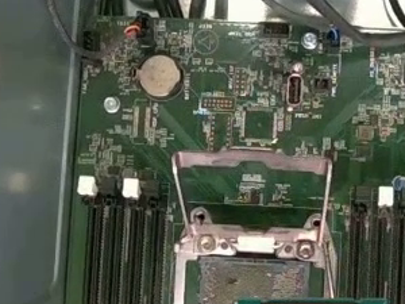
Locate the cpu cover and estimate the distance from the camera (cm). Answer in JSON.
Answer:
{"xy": [254, 190], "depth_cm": 25.5}

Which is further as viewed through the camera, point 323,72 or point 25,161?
point 323,72

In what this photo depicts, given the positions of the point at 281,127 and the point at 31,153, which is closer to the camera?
the point at 31,153

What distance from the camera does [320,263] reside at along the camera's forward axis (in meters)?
0.246

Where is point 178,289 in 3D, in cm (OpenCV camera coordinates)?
(-1.1, 6.5, 25.6)

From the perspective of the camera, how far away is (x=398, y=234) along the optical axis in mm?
239

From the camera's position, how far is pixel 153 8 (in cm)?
28.7

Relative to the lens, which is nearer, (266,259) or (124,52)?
(266,259)

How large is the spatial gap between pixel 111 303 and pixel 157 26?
13.5cm

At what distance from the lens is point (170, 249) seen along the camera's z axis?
0.259 metres

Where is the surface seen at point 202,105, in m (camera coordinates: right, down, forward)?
(0.000, -0.022, 0.263)

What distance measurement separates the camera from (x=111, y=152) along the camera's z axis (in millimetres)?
268

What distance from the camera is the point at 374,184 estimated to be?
0.807 feet

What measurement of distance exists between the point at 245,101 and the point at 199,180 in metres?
0.044

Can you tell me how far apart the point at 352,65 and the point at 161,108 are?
9.5 cm

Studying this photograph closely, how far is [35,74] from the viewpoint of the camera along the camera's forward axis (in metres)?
0.235

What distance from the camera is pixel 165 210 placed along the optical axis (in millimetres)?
260

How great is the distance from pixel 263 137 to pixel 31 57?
10.7cm
